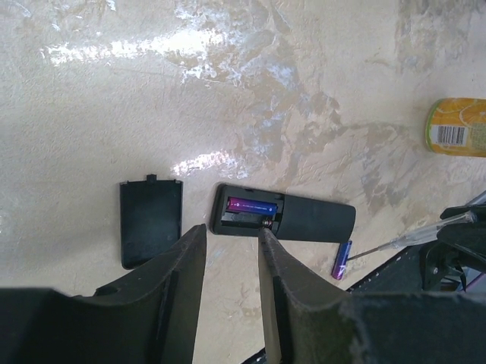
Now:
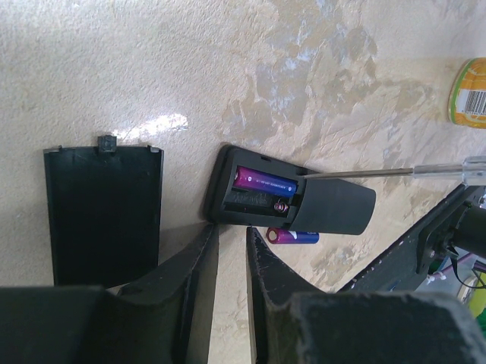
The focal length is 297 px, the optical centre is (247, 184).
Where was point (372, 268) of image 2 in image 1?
[369, 280]
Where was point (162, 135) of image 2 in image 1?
[183, 172]
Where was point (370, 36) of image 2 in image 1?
[330, 97]
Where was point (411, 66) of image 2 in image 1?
[376, 112]
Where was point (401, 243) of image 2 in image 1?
[398, 258]
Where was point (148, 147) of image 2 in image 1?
[174, 180]
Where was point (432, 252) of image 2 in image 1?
[435, 269]
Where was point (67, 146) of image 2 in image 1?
[131, 181]
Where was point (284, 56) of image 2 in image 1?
[261, 119]
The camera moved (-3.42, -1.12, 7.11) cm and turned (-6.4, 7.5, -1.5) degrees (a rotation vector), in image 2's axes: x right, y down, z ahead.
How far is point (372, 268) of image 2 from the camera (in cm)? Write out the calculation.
Same point in image 1: (369, 280)
Lens distortion: small
Corrected for the turn = (369, 280) rotated by (6.4, -7.5, 1.5) degrees = (321, 244)
Parallax in x = 321 − 372 = -51 px
Pixels from centre = 321 − 247 = 74 px
Depth = (focal length × move right − pixels from centre × move ahead) / parallax = (297 × (-3.42) − 74 × 7.11) / (-51) = (-1015.74 − 526.14) / (-51) = -1541.88 / (-51) = 30.2 cm
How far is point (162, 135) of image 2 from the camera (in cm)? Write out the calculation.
Same point in image 1: (183, 172)
Lens distortion: small
Corrected for the turn = (183, 172) rotated by (6.4, -7.5, 1.5) degrees = (141, 135)
Parallax in x = 141 − 162 = -21 px
Pixels from centre = 141 − 247 = -106 px
Depth = (focal length × move right − pixels from centre × move ahead) / parallax = (297 × (-3.42) − (-106) × 7.11) / (-21) = (-1015.74 − (-753.66)) / (-21) = -262.08 / (-21) = 12.5 cm
